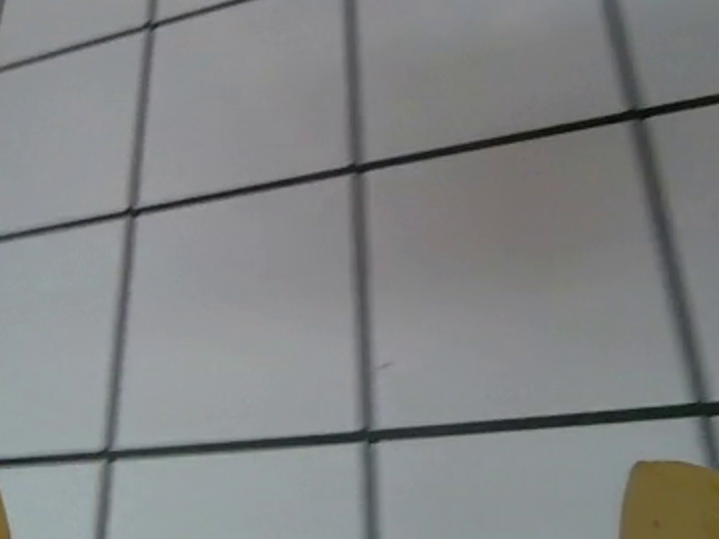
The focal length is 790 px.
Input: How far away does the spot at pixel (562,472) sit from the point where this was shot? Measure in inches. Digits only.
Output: 9.5
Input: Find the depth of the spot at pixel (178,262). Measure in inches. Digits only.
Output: 12.2
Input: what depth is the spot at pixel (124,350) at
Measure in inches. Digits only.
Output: 11.9
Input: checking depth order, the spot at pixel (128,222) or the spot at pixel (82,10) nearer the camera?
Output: spot at pixel (128,222)
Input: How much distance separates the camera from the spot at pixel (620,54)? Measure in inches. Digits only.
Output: 11.2
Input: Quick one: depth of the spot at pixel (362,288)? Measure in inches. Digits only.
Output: 11.1
